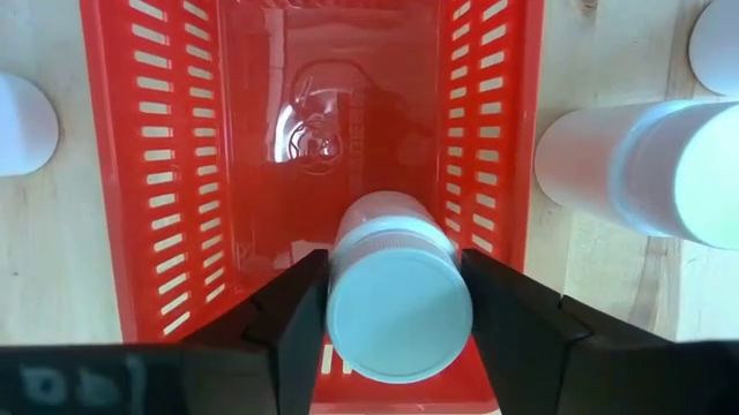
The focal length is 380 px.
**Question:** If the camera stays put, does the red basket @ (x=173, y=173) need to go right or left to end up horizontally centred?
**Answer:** right

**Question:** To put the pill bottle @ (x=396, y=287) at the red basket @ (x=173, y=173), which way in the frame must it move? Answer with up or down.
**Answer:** up

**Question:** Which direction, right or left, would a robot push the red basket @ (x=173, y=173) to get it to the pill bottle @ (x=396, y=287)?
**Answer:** right

